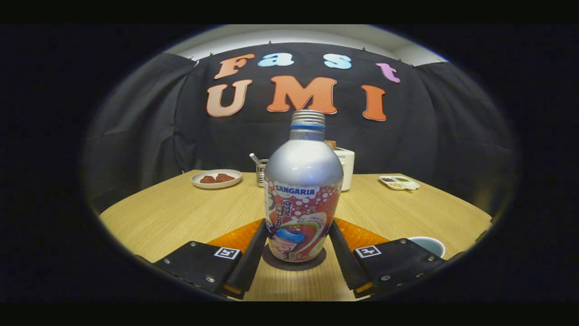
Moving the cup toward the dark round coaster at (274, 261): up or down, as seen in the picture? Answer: down
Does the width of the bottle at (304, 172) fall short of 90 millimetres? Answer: yes
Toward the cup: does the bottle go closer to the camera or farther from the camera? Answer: farther
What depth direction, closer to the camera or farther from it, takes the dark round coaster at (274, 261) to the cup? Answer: farther
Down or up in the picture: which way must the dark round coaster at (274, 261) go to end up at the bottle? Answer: up
